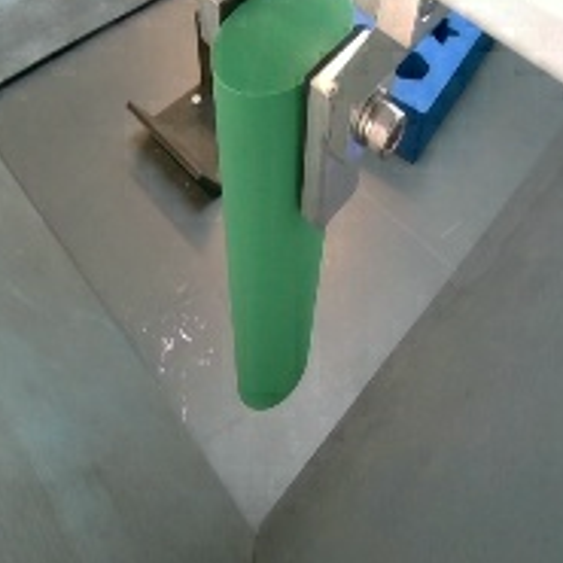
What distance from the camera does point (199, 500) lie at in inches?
12.21

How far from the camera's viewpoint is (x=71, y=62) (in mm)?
581

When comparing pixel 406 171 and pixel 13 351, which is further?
pixel 406 171

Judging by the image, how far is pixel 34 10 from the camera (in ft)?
1.871

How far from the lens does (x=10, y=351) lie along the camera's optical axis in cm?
30.0

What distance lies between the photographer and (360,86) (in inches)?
4.33

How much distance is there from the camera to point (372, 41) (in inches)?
4.16

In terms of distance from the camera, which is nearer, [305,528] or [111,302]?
[305,528]

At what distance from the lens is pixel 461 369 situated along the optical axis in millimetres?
318

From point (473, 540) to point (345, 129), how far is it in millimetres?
172

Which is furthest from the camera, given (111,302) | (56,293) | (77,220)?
(77,220)

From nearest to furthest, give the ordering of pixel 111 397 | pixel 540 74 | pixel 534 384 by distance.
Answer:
pixel 534 384, pixel 111 397, pixel 540 74

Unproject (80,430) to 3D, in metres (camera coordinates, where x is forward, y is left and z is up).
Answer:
(0.289, 0.123, -0.068)

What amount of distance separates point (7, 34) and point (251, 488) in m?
0.508

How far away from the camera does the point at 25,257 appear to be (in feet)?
1.255

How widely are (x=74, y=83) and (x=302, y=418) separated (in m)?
0.421

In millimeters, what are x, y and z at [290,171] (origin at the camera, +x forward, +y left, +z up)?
(132, -2, 23)

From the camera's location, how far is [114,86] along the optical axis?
558 millimetres

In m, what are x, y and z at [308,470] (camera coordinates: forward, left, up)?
(0.337, -0.019, -0.098)

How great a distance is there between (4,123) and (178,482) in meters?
0.408

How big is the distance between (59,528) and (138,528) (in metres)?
0.044

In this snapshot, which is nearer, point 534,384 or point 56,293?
point 534,384

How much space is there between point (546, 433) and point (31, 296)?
340 mm
